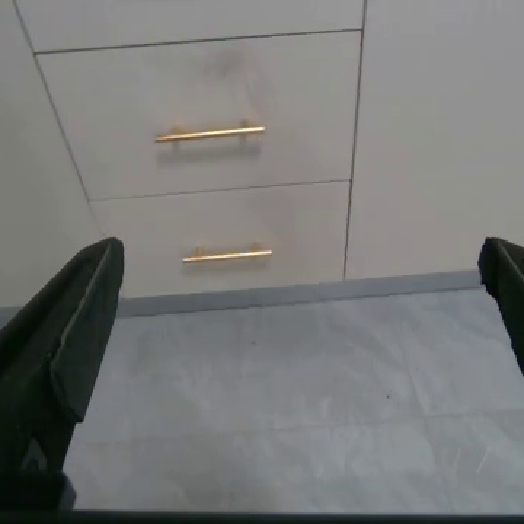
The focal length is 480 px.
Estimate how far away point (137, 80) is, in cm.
64.4
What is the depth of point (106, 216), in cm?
80.3
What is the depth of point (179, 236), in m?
0.850
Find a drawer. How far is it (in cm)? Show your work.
Pixel: (134, 93)
Endpoints: (64, 128), (354, 104)
Apparent size = sqrt((354 - 64)**2 + (128 - 104)**2) = 291 px
True size ~ 42.3 cm
Distance from the camera = focal length * true size / apparent size = 480 * 42.3 / 291 = 69.8 cm
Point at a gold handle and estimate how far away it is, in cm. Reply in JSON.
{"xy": [176, 136], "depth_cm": 69.7}
